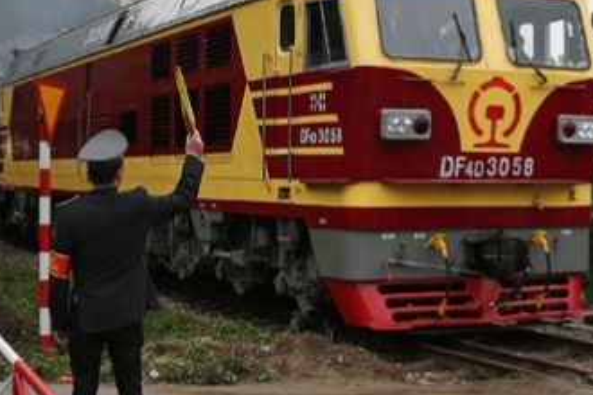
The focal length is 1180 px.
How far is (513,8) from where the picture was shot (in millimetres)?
10466

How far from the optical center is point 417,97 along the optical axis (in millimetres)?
9810

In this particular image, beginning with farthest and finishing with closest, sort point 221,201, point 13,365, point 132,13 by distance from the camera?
point 132,13
point 221,201
point 13,365

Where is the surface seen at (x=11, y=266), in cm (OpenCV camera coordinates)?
(-425, 103, 1745)

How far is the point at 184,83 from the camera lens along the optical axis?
12151 mm

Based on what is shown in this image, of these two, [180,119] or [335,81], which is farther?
[180,119]

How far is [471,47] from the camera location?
1018 centimetres

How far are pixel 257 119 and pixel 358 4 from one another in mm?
1698

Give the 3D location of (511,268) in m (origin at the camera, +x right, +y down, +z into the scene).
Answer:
(1.79, 0.60, 10.05)

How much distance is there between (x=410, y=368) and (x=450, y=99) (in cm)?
227

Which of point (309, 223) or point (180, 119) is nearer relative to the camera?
point (309, 223)

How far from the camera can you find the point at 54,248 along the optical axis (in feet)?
19.3

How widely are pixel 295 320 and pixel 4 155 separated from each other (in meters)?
12.3

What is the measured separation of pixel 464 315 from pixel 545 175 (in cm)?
141

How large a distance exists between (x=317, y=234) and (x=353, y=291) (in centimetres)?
63

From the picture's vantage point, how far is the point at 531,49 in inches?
412

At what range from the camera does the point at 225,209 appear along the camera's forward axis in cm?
1168

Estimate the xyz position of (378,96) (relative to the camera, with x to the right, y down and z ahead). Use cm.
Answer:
(66, -82, 962)

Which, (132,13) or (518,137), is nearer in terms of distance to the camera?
(518,137)

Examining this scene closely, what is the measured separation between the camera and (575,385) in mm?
9047

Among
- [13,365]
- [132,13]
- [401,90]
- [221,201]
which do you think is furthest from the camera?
[132,13]

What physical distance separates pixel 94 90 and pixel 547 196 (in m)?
6.83

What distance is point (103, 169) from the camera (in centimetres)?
598
